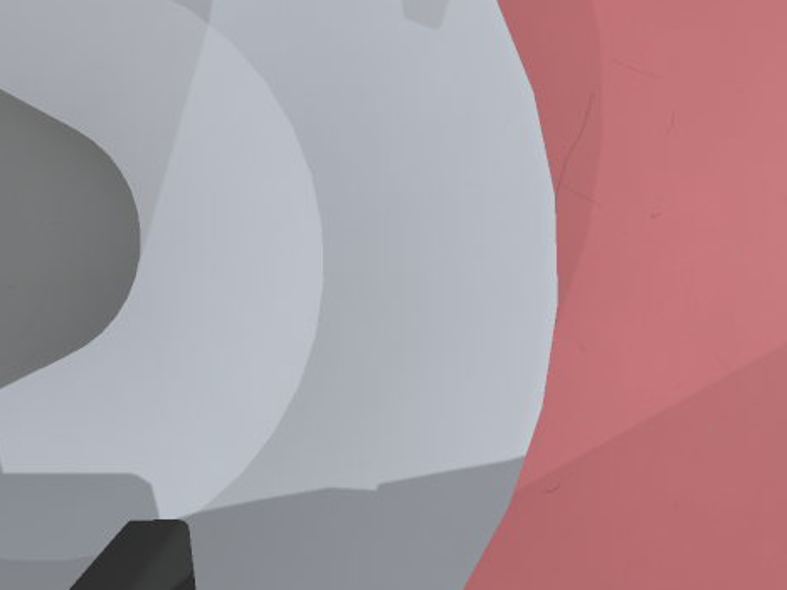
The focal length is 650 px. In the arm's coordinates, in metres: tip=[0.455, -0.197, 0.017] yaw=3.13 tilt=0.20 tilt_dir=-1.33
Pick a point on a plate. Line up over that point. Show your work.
Plate: pixel (274, 236)
Where the gripper would land: (542, 445)
Offset right in the image ≈ -0.057 m
Offset up in the image ≈ 0.045 m
Image right, in the arm's axes = (cos(yaw), sin(yaw)) = (cos(3.13), sin(3.13)) = (-1.000, 0.012)
Image up, in the arm's axes = (-sin(yaw), cos(yaw)) = (-0.012, -1.000)
Move = offset right · image right + offset up · image up = -0.057 · (-1.000, 0.012) + 0.045 · (-0.012, -1.000) = (0.056, -0.046) m
Goal = tip + move = (0.455, -0.197) + (0.056, -0.046) = (0.511, -0.243) m
Length of the move = √(0.056² + (-0.046)²) = 0.072 m
Lined up before the move (within 0.02 m)? 0.072 ≥ 0.02, so no
